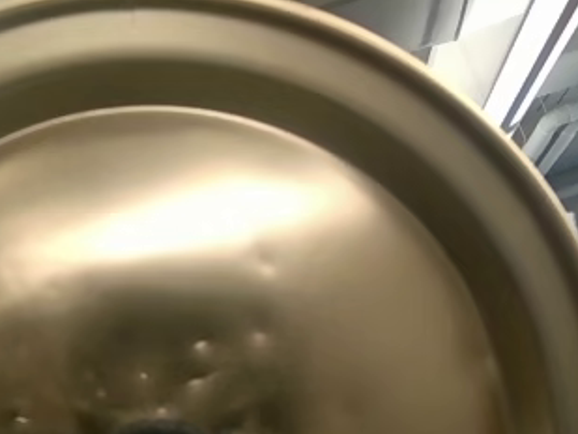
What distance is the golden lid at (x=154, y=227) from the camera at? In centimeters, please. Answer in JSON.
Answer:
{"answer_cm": 14.0}
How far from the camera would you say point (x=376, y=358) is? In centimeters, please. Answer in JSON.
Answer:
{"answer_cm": 14.3}
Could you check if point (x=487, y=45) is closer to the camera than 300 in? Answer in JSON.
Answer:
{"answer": true}
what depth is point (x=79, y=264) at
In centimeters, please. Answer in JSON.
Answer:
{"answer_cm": 13.6}
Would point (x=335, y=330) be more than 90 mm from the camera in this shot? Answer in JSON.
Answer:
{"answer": true}
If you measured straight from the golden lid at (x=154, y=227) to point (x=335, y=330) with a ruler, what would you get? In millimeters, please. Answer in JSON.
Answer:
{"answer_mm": 41}
